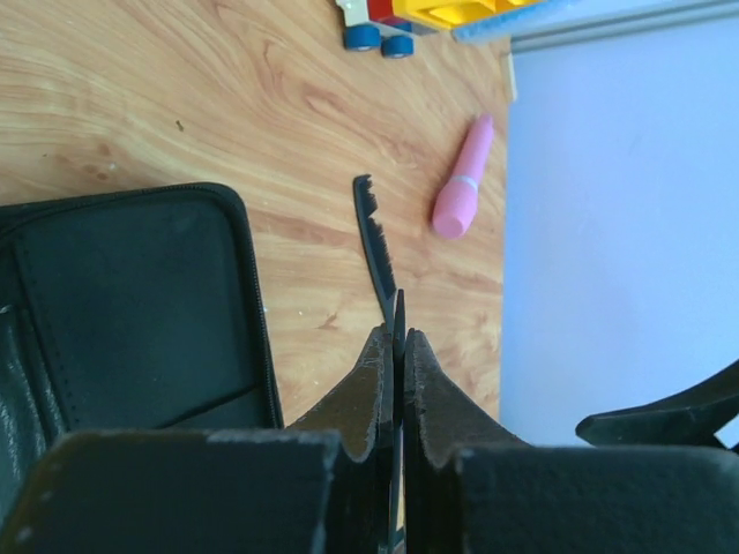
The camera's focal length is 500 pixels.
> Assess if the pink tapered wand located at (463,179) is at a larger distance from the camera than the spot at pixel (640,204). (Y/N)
N
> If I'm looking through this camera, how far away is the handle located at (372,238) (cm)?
42.2 centimeters
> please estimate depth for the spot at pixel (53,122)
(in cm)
20.2 centimeters
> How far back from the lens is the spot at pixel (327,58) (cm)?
36.5 centimeters
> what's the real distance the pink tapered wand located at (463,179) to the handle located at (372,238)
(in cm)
17.4 centimeters
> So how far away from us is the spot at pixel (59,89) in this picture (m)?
0.204 meters
